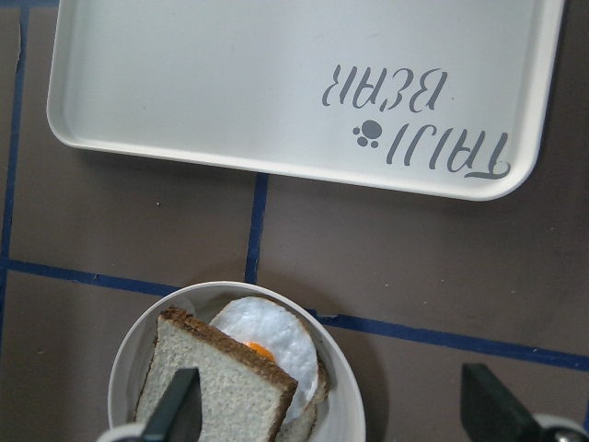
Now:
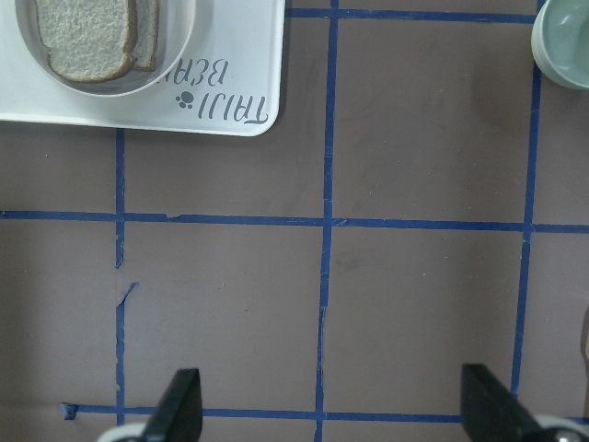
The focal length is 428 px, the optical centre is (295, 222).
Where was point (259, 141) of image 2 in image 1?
[490, 208]
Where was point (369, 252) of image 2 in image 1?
out of view
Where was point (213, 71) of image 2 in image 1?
[421, 88]
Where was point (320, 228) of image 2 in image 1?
[586, 376]
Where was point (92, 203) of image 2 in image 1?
[211, 278]
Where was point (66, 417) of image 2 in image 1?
out of view
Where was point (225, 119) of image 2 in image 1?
[431, 167]
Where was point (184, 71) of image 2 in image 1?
[371, 87]
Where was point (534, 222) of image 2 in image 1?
out of view
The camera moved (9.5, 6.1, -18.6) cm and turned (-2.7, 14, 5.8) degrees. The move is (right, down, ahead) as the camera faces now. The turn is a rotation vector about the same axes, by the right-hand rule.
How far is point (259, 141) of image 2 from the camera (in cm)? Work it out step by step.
Match in image 1: (490, 208)
Lens distortion: small
Corrected for the turn = (490, 208) rotated by (2.7, -14, -5.8) degrees = (372, 176)
Disparity in x = 372 - 259 = 113 px
Pixels from centre = 372 - 295 = 77 px
Depth = (focal length * move right - pixels from centre * move ahead) / disparity = (428 * 9.5 - 77 * (-18.6)) / 113 = (4066 - (-1432.2)) / 113 = 5498.2 / 113 = 48.7 cm
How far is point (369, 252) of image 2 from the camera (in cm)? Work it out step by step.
Match in image 1: out of view, so can't triangulate
Estimated depth ~ 50.3 cm
